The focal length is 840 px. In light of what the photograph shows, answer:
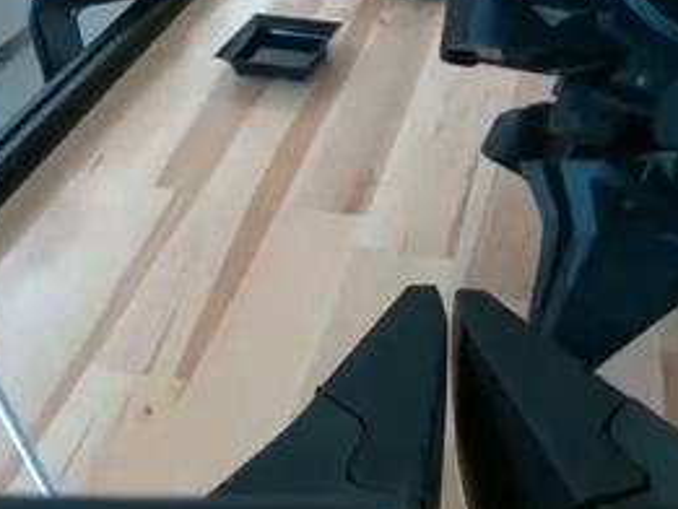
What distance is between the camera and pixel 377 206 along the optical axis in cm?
41.5

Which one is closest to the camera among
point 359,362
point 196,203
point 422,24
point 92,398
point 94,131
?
point 359,362

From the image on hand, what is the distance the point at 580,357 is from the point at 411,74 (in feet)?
0.953

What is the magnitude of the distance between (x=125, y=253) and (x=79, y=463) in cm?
11.6

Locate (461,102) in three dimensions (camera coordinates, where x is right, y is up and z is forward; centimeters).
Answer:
(7.1, 8.9, 48.2)

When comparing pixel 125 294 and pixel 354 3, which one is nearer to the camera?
pixel 125 294

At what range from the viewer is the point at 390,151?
1.476 ft

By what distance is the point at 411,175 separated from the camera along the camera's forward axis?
0.432 meters

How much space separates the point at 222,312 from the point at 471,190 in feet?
0.458

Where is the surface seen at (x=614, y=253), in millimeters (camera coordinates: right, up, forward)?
(83, 1, 250)

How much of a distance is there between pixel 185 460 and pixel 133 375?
5.0 centimetres

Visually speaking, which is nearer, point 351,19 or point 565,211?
point 565,211

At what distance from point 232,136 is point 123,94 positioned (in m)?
0.091

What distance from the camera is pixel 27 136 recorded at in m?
0.462

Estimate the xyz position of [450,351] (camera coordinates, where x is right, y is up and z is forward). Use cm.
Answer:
(1.3, -1.1, 9.4)

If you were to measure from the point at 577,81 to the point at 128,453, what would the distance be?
0.671 ft

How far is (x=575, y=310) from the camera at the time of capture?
258mm

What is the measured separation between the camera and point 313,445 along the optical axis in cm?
6.6

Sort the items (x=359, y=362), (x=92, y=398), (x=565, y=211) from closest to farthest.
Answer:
(x=359, y=362) < (x=565, y=211) < (x=92, y=398)

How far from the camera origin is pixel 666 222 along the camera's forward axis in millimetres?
241

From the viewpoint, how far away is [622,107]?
0.818ft

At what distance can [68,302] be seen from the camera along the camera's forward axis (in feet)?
1.239

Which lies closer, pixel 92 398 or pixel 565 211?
pixel 565 211
